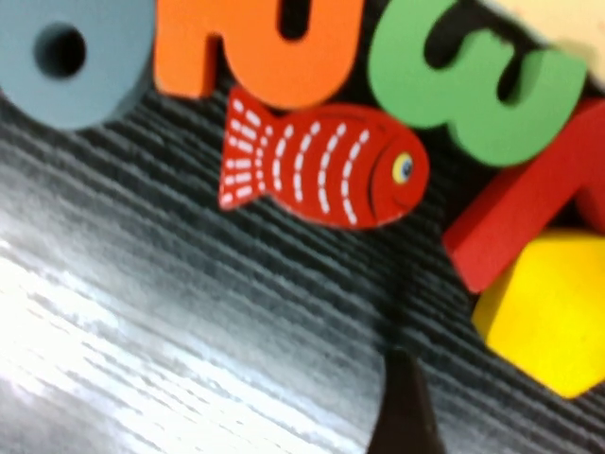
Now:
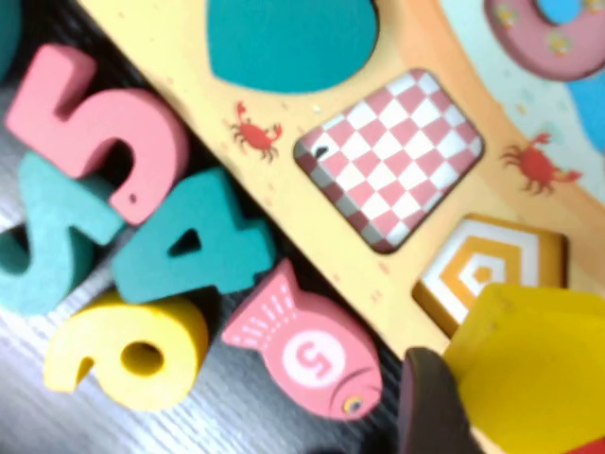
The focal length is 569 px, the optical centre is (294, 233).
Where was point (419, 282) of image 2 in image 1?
out of view
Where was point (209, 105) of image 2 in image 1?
out of view
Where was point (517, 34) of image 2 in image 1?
out of view
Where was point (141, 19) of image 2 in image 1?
out of view
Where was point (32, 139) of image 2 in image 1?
out of view
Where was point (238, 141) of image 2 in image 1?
out of view
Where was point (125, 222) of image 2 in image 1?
out of view
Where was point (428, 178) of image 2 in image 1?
out of view
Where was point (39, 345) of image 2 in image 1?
out of view
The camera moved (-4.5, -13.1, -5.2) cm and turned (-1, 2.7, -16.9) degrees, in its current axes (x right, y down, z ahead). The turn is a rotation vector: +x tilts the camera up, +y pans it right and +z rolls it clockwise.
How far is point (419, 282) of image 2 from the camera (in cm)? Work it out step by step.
Same point in image 1: out of view, so can't triangulate
Estimated depth ≈ 14.1 cm
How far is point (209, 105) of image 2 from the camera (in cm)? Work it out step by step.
Same point in image 1: out of view, so can't triangulate
Estimated depth ≈ 13.3 cm
